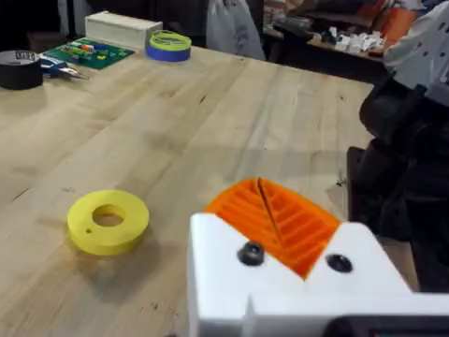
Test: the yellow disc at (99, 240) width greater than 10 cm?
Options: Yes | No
No

